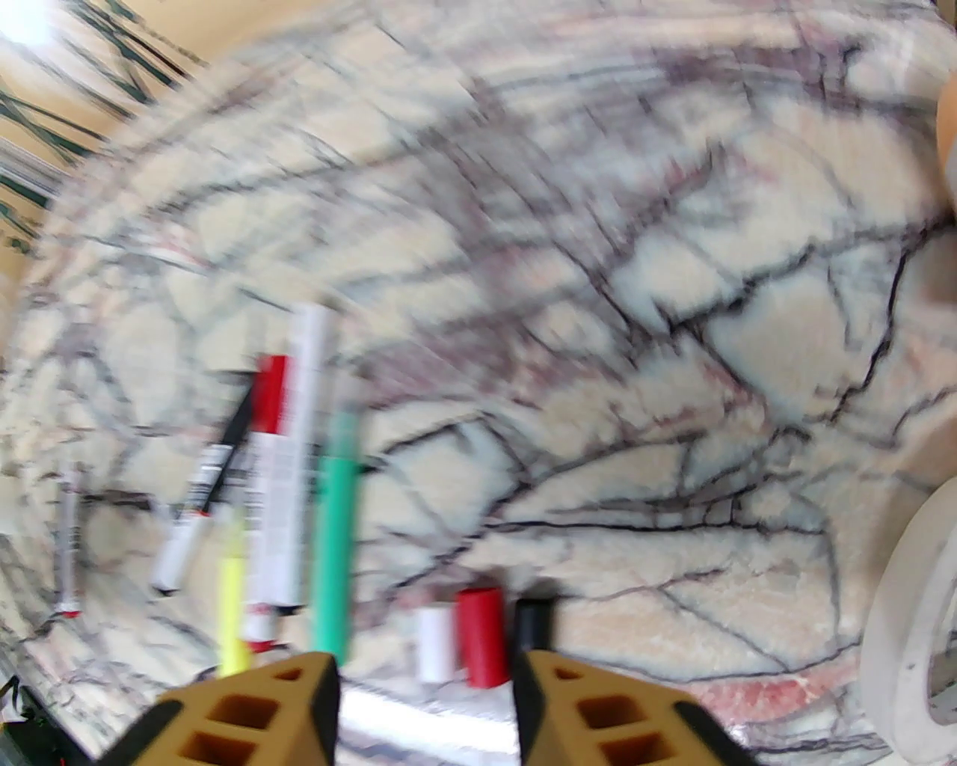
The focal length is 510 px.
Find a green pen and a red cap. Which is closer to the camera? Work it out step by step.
Green pen: at (340, 461), depth ≈ 20.7 cm
Red cap: at (480, 607), depth ≈ 16.5 cm
Compare the depths: 16.5 < 20.7
Answer: red cap
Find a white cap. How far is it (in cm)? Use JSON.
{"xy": [437, 618], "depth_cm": 17.2}
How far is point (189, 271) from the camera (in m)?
0.308
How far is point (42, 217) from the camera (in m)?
0.597
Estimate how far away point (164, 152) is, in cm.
38.8
